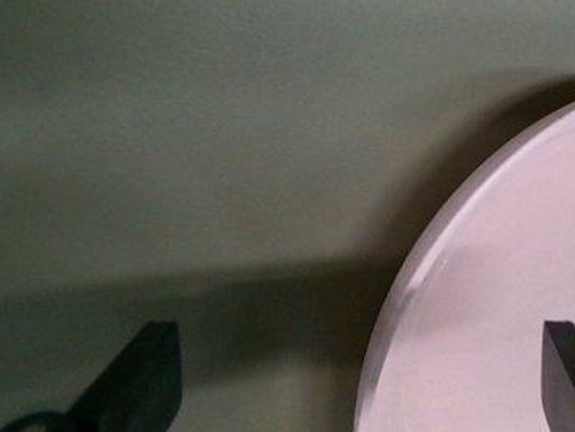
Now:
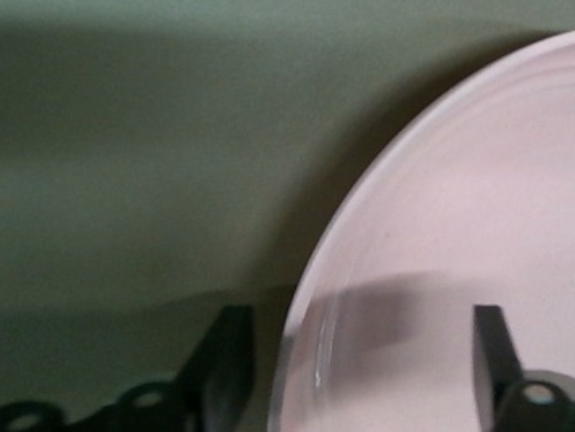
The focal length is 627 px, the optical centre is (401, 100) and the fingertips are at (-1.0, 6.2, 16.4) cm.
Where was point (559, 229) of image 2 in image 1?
out of view
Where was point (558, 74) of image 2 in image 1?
out of view
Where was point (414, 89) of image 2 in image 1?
[485, 122]
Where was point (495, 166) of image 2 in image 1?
[550, 191]
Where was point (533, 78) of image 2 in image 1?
out of view
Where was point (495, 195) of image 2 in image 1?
[548, 216]
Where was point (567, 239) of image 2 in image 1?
out of view
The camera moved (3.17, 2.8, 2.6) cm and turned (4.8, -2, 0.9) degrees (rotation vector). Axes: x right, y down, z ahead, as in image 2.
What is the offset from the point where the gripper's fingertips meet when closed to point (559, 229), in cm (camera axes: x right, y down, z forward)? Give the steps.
In image 1: out of view, so can't triangulate
Depth ≈ 19.0 cm
Right of the camera = (x − centre x) × depth / focal length = (559 − 401) × 19.0 / 627 = 4.8 cm
Down from the camera = (y − centre y) × depth / focal length = (229 − 100) × 19.0 / 627 = 3.9 cm
From the fingertips = (right, down, depth) − fingertips = (4.8, 3.9, 19.0) − (-1.0, 6.2, 16.4) = (5.8, -2.3, 2.6) cm
Would closing now pinch that exact spot? no
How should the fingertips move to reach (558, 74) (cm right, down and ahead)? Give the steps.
In image 1: out of view, so can't triangulate
Depth ≈ 17.1 cm
Right of the camera = (x − centre x) × depth / focal length = (558 − 401) × 17.1 / 627 = 4.3 cm
Down from the camera = (y − centre y) × depth / focal length = (74 − 100) × 17.1 / 627 = -0.7 cm
From the fingertips = (right, down, depth) − fingertips = (4.3, -0.7, 17.1) − (-1.0, 6.2, 16.4) = (5.3, -6.9, 0.7) cm
Would closing now pinch that exact spot? no
